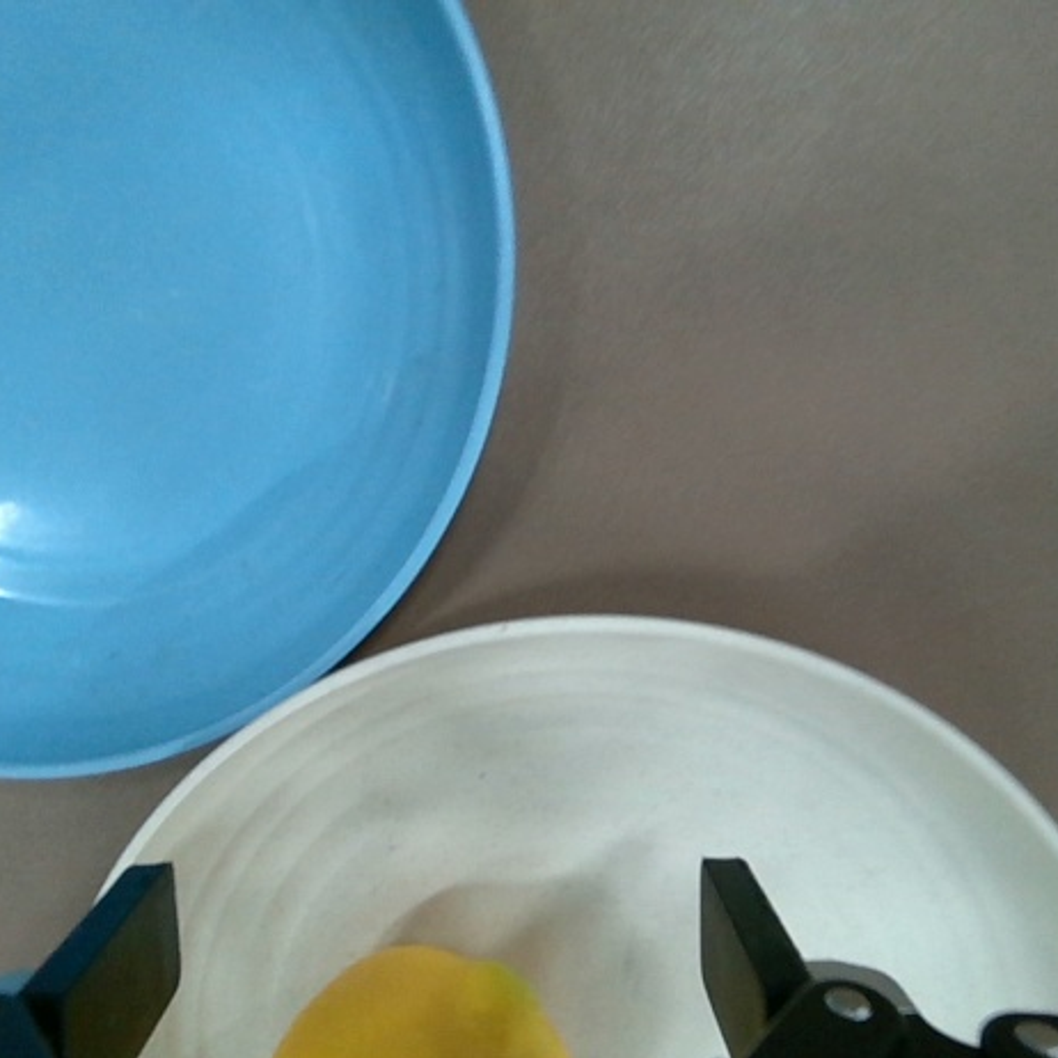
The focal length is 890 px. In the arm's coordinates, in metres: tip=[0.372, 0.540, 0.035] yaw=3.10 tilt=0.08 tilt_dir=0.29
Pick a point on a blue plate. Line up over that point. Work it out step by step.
Blue plate: pixel (138, 280)
Where the gripper would land: (457, 807)
Error right in the picture ≈ -0.065 m
Error up in the picture ≈ 0.114 m
Picture right, in the arm's axes = (cos(yaw), sin(yaw)) = (cos(3.10), sin(3.10)) = (-0.999, 0.042)
Picture up, in the arm's axes = (-sin(yaw), cos(yaw)) = (-0.042, -0.999)
Move = error right * picture right + error up * picture up = -0.065 * (-0.999, 0.042) + 0.114 * (-0.042, -0.999) = (0.060, -0.117) m
Target = tip + move = (0.372, 0.540) + (0.060, -0.117) = (0.432, 0.423) m
Length of the move = sqrt(0.060^2 + (-0.117)^2) = 0.131 m
Already lined up (within 0.02 m)? 0.131 >= 0.02, so no
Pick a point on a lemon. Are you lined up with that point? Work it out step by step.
Lemon: pixel (417, 1020)
Where the gripper would land: (457, 807)
Error right in the picture ≈ -0.004 m
Error up in the picture ≈ -0.025 m
Picture right, in the arm's axes = (cos(yaw), sin(yaw)) = (cos(3.10), sin(3.10)) = (-0.999, 0.042)
Picture up, in the arm's axes = (-sin(yaw), cos(yaw)) = (-0.042, -0.999)
Move = error right * picture right + error up * picture up = -0.004 * (-0.999, 0.042) + (-0.025) * (-0.042, -0.999) = (0.005, 0.025) m
Target = tip + move = (0.372, 0.540) + (0.005, 0.025) = (0.377, 0.565) m
Length of the move = sqrt(0.005^2 + 0.025^2) = 0.025 m
Lined up (within 0.02 m)? 0.025 >= 0.02, so no
